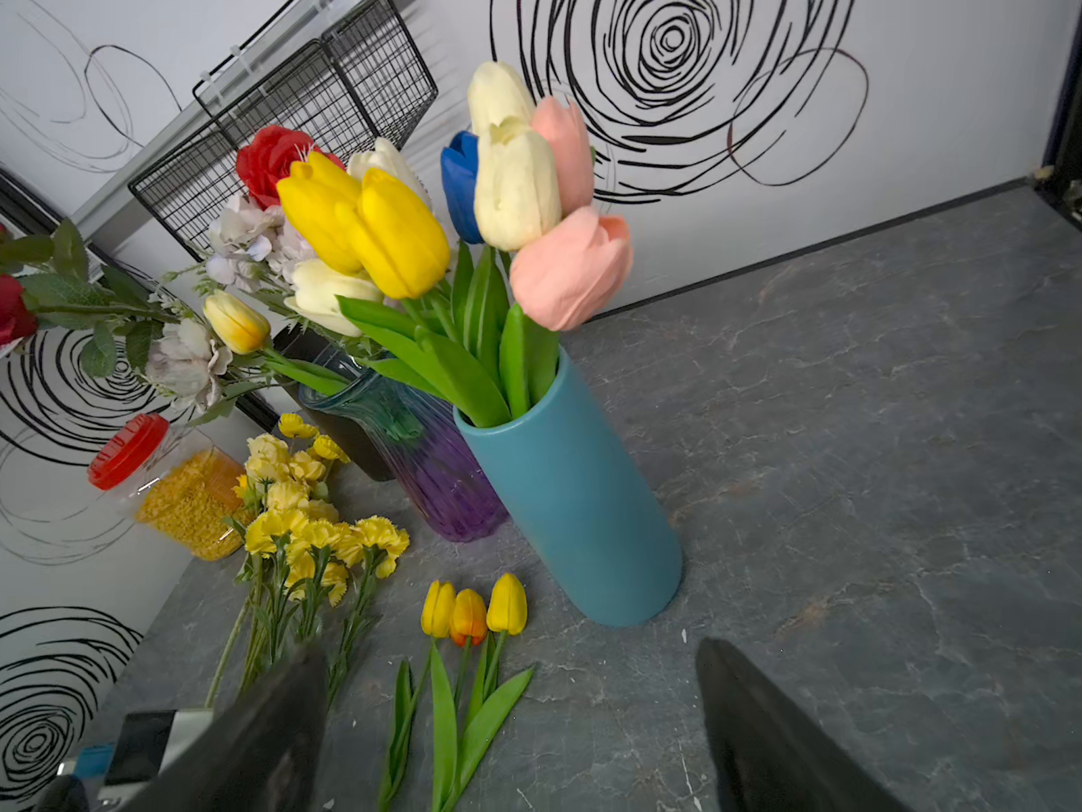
approx. length of the bloom at 569,272:
1.7 inches
greater camera distance (the bloom at 569,272, the vase at 564,475):
The vase
the bloom at 569,272_width:
1.2 inches
distance camera to the leaf at 100,348:
12.4 inches
